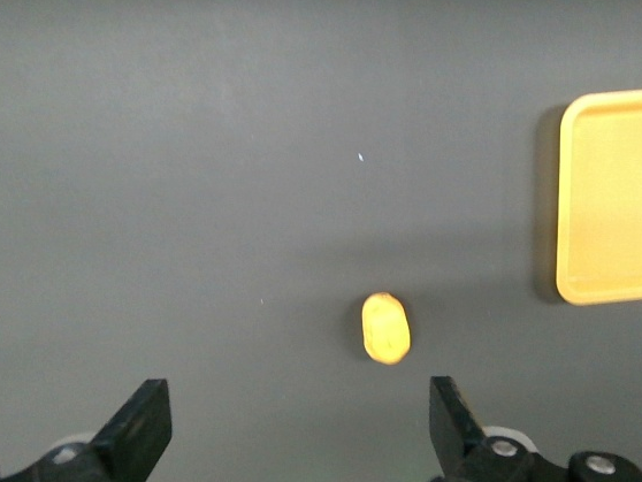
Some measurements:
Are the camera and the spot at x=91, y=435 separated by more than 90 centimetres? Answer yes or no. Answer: no
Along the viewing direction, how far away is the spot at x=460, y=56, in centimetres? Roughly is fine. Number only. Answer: 53
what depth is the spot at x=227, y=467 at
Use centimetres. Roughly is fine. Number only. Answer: 64
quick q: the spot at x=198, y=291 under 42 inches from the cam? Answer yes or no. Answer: yes
